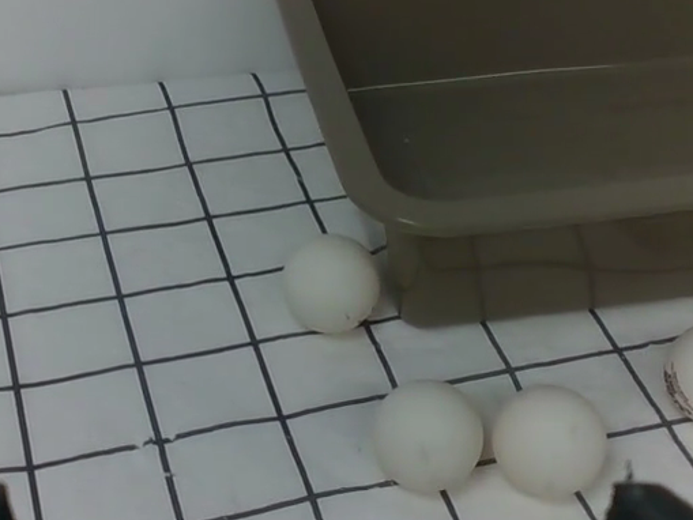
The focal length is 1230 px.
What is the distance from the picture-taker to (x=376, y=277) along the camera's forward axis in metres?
0.49

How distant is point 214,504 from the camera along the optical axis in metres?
0.44

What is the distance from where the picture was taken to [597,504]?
45.5cm

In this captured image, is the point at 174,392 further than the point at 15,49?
No

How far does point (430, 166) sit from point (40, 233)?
187 mm

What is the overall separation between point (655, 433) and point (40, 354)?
24.4cm

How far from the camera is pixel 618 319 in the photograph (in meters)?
0.53

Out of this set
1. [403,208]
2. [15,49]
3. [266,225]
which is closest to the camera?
[403,208]

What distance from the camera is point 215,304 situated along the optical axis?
51.5 cm

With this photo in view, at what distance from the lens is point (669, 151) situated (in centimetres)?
61.5

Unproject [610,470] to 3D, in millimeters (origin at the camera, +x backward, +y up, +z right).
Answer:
(-468, -79, 99)

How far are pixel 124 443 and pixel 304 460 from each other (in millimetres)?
68

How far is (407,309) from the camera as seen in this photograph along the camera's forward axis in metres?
0.50

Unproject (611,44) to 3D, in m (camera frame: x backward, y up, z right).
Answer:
(-0.659, 0.114, 0.140)

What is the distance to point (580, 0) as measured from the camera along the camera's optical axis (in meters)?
0.64

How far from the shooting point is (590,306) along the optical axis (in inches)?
20.61

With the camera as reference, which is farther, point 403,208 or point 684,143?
point 684,143

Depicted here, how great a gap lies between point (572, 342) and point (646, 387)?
35 millimetres

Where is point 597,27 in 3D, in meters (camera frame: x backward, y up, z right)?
(-0.649, 0.121, 0.130)

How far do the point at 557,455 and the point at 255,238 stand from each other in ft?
0.58

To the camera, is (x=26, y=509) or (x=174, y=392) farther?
(x=174, y=392)

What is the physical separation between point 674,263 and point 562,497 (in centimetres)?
11.4

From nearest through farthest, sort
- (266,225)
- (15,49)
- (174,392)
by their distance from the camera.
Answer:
(174,392)
(266,225)
(15,49)
